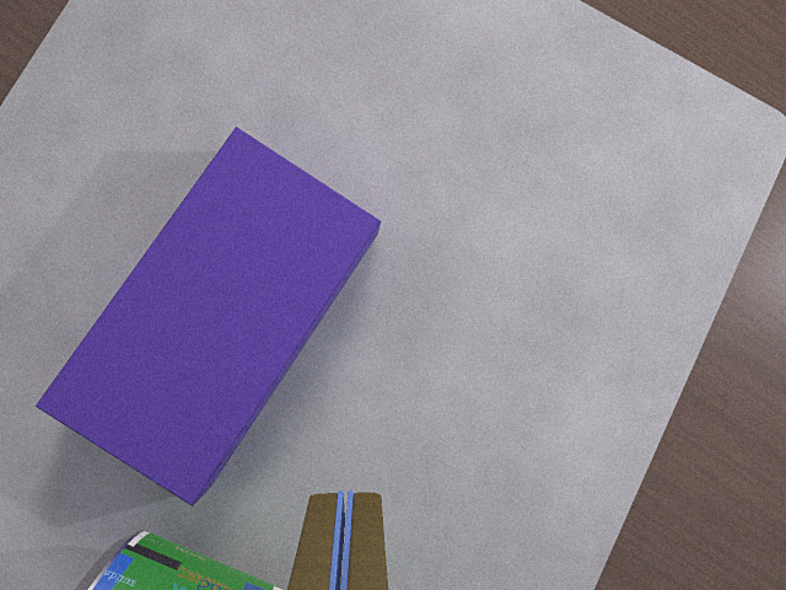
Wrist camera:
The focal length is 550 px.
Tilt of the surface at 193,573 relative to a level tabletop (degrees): 83
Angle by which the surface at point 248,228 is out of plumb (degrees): 90
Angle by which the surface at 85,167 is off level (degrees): 0
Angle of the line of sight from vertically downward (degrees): 7
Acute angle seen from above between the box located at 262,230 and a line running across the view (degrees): 57
